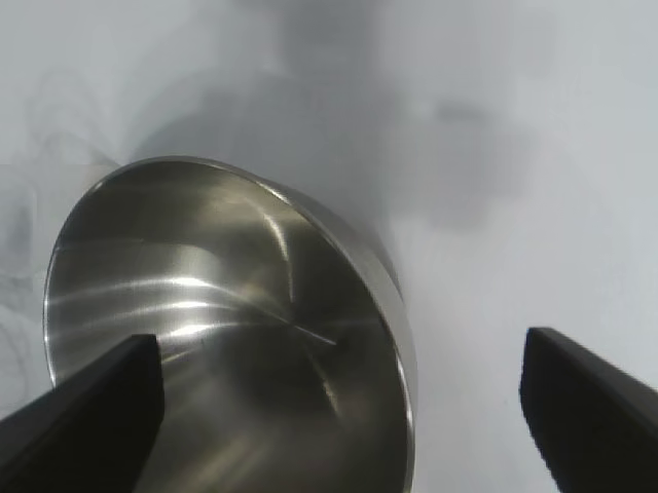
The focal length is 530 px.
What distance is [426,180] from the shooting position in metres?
0.282

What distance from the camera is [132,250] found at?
0.282 metres

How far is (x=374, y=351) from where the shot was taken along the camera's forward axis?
0.952 feet

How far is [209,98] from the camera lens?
0.333 metres

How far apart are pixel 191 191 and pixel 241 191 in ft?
0.090

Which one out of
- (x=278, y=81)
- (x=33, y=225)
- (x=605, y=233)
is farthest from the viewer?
(x=33, y=225)

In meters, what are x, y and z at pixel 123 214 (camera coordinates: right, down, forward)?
(-0.102, -0.010, 0.260)

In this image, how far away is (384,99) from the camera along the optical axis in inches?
11.34

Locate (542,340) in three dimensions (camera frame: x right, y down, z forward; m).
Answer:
(0.044, 0.022, 0.111)

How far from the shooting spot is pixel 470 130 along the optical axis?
27.1 centimetres

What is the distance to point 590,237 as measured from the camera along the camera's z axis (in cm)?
25.3

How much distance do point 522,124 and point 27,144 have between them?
0.352 meters

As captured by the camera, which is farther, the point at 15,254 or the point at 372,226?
the point at 15,254

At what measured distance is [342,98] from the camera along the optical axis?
297mm

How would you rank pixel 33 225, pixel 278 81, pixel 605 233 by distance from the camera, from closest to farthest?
1. pixel 605 233
2. pixel 278 81
3. pixel 33 225

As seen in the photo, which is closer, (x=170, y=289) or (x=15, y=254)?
(x=170, y=289)

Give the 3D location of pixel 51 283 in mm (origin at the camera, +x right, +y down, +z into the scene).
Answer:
(-136, 24, 259)

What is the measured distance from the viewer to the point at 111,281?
0.923 feet

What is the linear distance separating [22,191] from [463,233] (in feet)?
1.093

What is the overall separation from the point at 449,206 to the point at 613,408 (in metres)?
0.197

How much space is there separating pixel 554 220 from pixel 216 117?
0.677 ft

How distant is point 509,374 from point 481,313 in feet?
0.110

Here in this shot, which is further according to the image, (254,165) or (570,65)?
(254,165)
